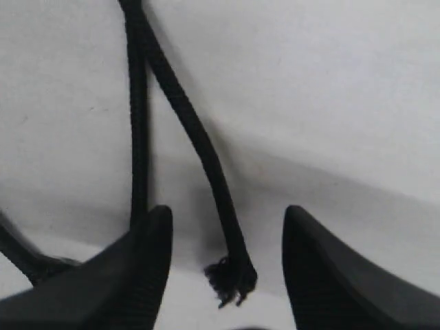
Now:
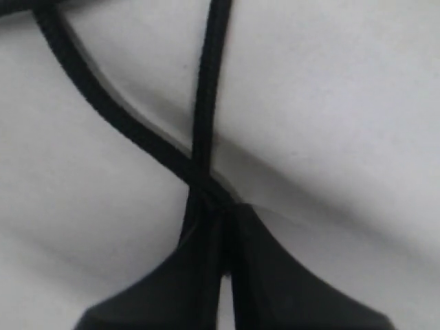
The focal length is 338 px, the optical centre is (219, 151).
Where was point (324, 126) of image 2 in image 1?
[85, 99]
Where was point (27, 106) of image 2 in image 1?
out of view
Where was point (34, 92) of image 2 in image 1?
out of view
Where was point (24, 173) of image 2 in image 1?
out of view
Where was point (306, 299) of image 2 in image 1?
on the gripper
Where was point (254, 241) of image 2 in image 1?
on the gripper
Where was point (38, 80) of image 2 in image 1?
out of view
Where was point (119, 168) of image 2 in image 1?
out of view
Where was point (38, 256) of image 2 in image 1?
out of view
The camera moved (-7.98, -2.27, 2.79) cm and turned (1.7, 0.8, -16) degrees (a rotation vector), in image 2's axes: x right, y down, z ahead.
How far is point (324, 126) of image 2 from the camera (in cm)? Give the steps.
In image 1: (85, 99)
Lens distortion: small
Without the rotation = (85, 99) rotated by (-1.7, -0.8, 16) degrees = (99, 73)
Shift in x = 99 − 324 = -225 px
Pixels from centre = 99 − 219 = -120 px
Depth = (focal length × move right − pixels from centre × move ahead) ÷ shift = (338 × (-7.98) − (-120) × 2.79) ÷ (-225) = (-2697.24 − (-334.8)) ÷ (-225) = -2362.44 ÷ (-225) = 10.5 cm
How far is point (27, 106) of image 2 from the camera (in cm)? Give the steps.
In image 1: out of view, so can't triangulate
Depth ≈ 10.9 cm
